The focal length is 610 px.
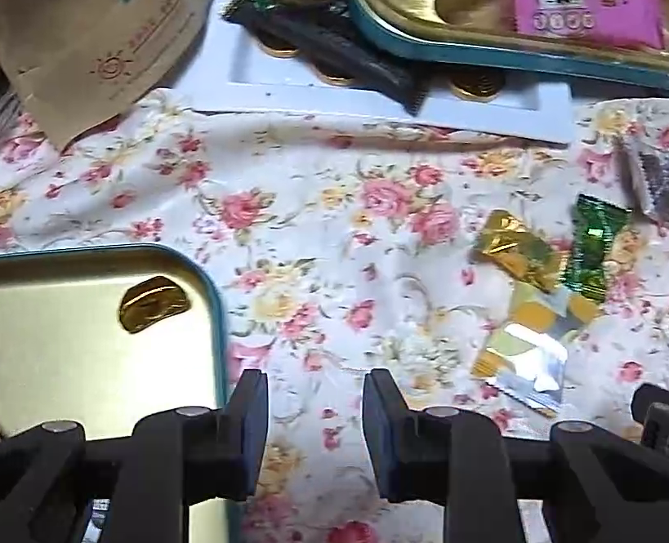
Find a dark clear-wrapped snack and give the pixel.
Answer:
(663, 184)

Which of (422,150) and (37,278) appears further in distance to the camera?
(422,150)

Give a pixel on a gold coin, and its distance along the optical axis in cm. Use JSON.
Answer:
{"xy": [475, 84], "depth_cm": 35.0}

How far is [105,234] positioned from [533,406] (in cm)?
24.7

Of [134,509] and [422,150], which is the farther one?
[422,150]

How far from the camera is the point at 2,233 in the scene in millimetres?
301

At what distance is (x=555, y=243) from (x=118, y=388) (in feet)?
0.811

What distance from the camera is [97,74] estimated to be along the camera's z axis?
1.015 ft

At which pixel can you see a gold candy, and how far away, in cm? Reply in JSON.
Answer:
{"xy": [521, 249], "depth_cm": 30.7}

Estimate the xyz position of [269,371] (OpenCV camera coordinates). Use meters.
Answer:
(-0.033, 0.051, 0.306)

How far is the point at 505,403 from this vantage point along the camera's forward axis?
0.299 meters

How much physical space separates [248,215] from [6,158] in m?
0.156

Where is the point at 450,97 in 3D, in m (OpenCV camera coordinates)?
(0.069, -0.103, 0.348)

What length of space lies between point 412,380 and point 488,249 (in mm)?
78

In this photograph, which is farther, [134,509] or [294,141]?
[294,141]

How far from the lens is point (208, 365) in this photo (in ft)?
0.995

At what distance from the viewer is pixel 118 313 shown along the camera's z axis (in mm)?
307

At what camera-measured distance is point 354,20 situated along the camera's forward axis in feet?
1.046

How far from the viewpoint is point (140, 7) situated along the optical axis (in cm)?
30.8

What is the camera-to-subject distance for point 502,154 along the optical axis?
34.5 cm

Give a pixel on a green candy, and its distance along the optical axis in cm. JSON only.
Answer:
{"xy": [595, 245], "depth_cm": 30.9}

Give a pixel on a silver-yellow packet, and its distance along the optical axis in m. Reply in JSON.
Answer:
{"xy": [525, 355], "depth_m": 0.298}
